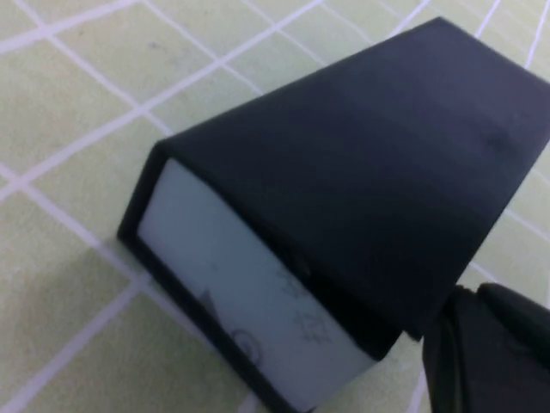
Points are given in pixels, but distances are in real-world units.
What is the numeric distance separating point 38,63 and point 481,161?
5.13 inches

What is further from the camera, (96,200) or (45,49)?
(45,49)

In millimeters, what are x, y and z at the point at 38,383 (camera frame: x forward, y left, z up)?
(107, 48, -35)

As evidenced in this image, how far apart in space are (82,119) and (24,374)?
2.91 inches

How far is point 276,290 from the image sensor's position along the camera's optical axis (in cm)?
10.8

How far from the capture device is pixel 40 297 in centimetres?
11.6

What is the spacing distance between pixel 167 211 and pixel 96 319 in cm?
2.9

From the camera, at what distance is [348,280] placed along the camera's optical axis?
97 millimetres

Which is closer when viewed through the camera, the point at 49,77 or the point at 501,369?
the point at 501,369

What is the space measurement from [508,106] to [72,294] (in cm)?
14.5

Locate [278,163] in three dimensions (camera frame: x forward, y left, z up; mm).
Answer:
(113, -1, 11)

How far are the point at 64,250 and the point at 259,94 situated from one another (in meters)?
0.099

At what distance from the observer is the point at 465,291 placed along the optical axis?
10.7 cm

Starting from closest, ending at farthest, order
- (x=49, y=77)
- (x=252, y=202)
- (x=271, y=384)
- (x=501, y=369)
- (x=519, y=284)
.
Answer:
(x=501, y=369) < (x=252, y=202) < (x=271, y=384) < (x=49, y=77) < (x=519, y=284)

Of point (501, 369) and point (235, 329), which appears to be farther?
point (235, 329)

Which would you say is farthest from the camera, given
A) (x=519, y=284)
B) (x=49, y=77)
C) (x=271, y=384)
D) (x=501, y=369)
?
(x=519, y=284)

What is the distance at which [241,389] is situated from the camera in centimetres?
12.4

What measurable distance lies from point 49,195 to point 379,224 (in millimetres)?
82

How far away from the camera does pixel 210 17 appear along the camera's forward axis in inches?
8.28

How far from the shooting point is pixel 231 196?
10.4 centimetres

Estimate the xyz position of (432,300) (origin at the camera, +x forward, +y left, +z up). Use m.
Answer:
(0.099, -0.031, -0.017)

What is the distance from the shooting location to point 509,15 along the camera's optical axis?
0.384m

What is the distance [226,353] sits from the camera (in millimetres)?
127
